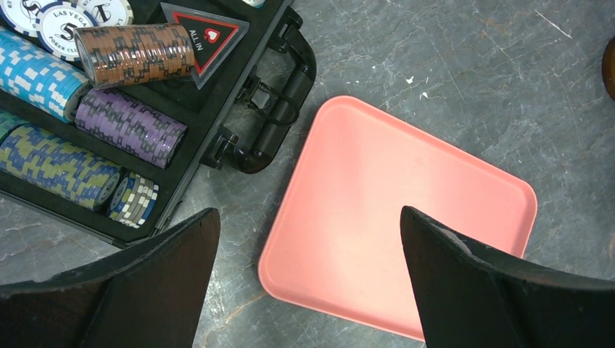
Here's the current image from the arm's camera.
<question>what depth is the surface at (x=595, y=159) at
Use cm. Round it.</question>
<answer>It's roughly 43 cm from the lens.</answer>
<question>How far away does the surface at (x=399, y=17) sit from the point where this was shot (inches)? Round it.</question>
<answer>Looks like 14 in.</answer>
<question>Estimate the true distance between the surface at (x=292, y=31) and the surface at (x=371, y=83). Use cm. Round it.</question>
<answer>Best guess: 11 cm.</answer>
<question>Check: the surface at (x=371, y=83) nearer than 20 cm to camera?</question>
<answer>No</answer>
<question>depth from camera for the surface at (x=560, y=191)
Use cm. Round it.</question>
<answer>I'd estimate 42 cm.</answer>
